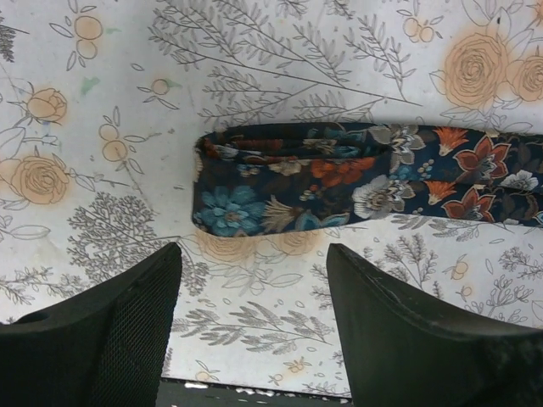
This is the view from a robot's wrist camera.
How far from the camera would you say the point at (431, 194) is, in centimetres?
About 22.8 centimetres from the camera.
Kindly provide the distance between the point at (184, 252) and the point at (60, 69). Give it in centimetres.
My estimate is 11.6 centimetres.
distance from camera to the point at (326, 282), in centimetres?
23.9 centimetres from the camera.
